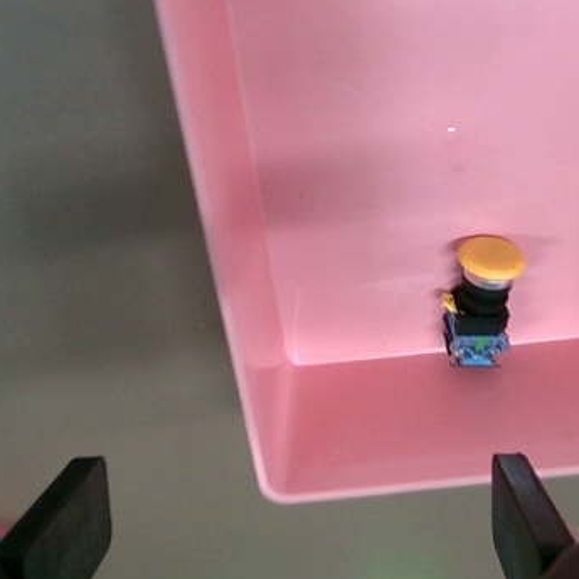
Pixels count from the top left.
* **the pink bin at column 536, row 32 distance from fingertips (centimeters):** 26.1
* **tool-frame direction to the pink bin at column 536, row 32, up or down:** up
